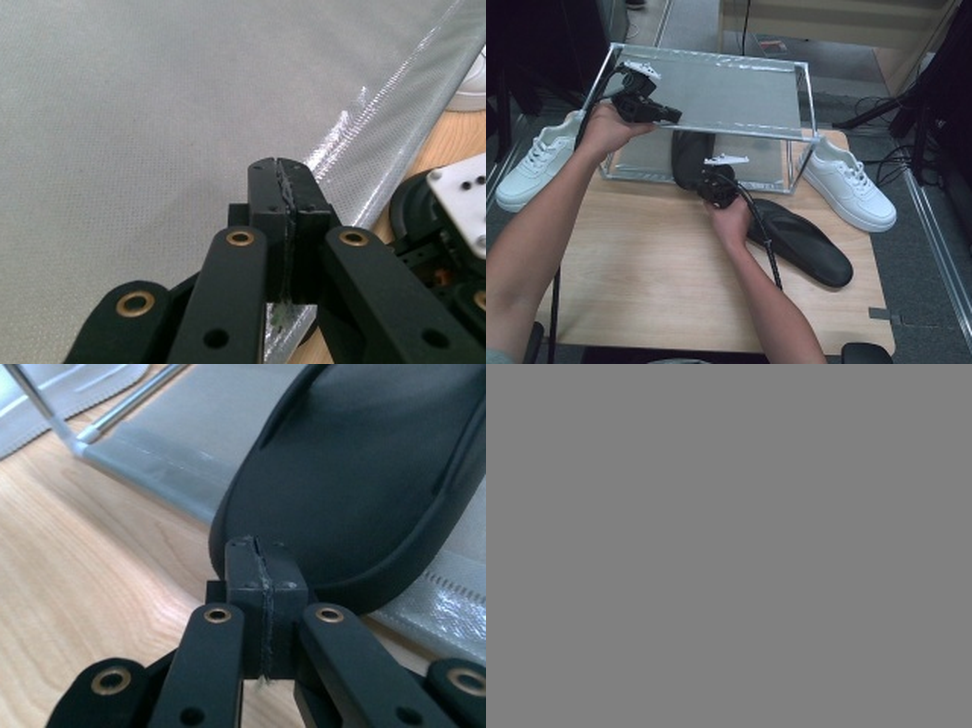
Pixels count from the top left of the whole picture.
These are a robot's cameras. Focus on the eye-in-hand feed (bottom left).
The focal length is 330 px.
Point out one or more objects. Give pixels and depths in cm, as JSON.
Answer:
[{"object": "black insole", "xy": [377, 478], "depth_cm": 13.4}]

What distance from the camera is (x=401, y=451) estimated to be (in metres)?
0.140

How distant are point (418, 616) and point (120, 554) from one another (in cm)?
15.4

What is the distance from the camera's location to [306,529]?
12.6 centimetres

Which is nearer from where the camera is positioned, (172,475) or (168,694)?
(168,694)

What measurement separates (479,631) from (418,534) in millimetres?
43

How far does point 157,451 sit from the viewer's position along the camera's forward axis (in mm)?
230

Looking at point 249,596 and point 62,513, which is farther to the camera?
point 62,513

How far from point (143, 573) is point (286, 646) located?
118 mm

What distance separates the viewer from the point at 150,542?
191 mm

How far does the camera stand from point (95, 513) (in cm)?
21.7

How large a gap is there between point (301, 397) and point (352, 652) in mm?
142

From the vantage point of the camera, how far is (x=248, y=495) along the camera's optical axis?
0.470 ft

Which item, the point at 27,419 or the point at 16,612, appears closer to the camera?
the point at 16,612

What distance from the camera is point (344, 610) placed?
0.076m

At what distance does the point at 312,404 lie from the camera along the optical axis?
6.62 inches

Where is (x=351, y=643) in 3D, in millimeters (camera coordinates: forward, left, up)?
(64, -21, -19)

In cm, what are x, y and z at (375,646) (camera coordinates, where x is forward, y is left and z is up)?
(6.3, -2.5, -1.9)
